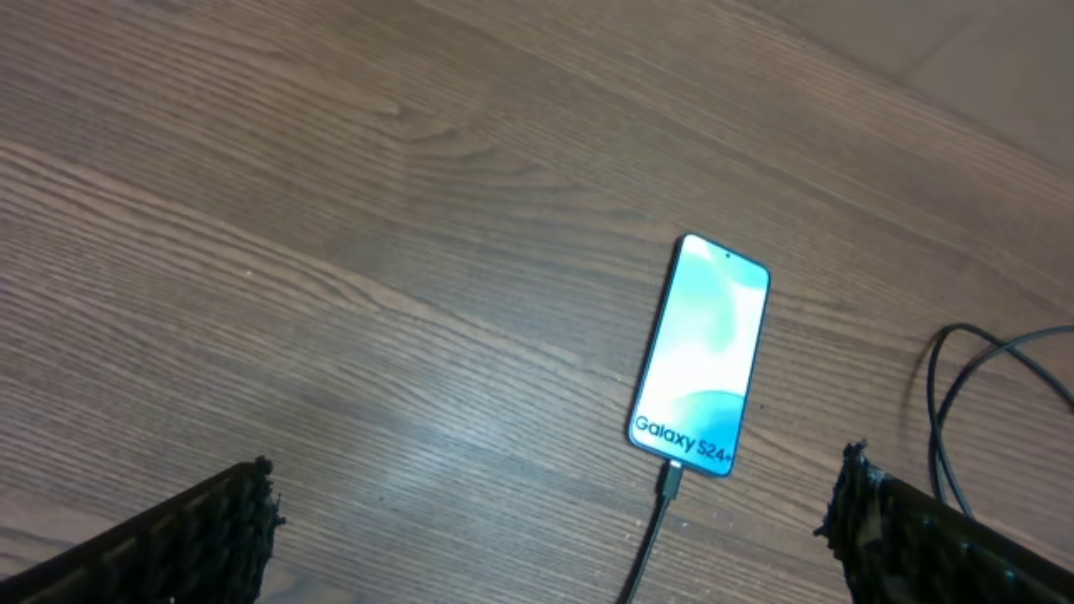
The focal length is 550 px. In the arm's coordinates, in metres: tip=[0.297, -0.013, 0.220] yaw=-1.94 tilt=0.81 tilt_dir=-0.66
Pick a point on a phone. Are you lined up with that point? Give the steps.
Phone: pixel (692, 396)
Going straight down, the gripper lands at: (417, 484)
Error right in the image ≈ 0.171 m
Error up in the image ≈ 0.056 m
Image right, in the arm's axes = (cos(yaw), sin(yaw)) = (cos(-1.94), sin(-1.94)) = (-0.361, -0.933)
Image up, in the arm's axes = (-sin(yaw), cos(yaw)) = (0.933, -0.361)
Move = error right · image right + error up · image up = 0.171 · (-0.361, -0.933) + 0.056 · (0.933, -0.361) = (-0.009, -0.180) m
New position = tip + move = (0.297, -0.013) + (-0.009, -0.180) = (0.288, -0.193) m
Distance to move = √((-0.009)² + (-0.180)²) = 0.180 m
Lined up (within 0.02 m)? 0.180 ≥ 0.02, so no
